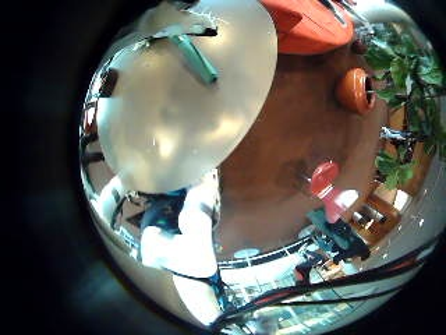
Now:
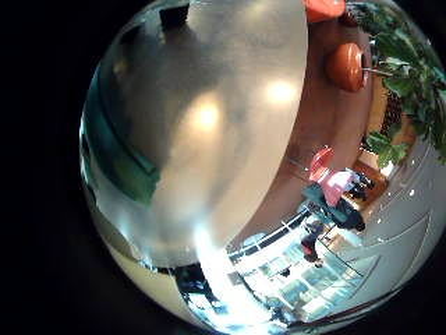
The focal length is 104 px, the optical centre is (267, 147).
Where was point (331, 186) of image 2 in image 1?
[332, 203]
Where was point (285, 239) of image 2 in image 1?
[280, 263]
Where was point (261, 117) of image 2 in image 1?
[252, 84]
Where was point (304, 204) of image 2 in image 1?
[308, 230]
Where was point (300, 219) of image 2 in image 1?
[300, 245]
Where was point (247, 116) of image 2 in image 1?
[248, 82]
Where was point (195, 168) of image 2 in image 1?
[231, 91]
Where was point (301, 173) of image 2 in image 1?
[307, 192]
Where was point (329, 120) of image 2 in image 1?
[339, 142]
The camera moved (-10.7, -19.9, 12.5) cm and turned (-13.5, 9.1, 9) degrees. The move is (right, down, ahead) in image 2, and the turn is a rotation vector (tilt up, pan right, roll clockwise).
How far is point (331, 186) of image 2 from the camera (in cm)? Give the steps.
Same point in image 1: (332, 203)
Lens distortion: too large to triangulate
Depth ≈ 100.9 cm
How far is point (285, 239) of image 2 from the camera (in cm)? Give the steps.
Same point in image 1: (280, 263)
Lens distortion: too large to triangulate
Depth ≈ 238.5 cm
